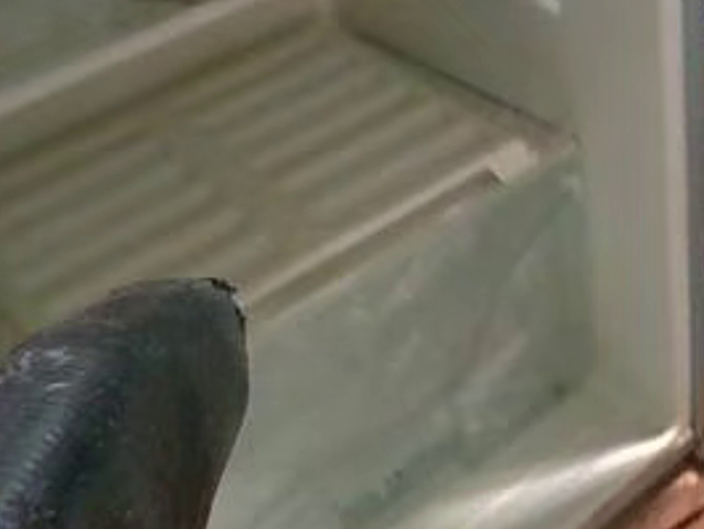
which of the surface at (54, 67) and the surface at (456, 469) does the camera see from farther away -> surface at (456, 469)
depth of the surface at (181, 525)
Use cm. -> 8.6
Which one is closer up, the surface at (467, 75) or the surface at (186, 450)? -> surface at (186, 450)
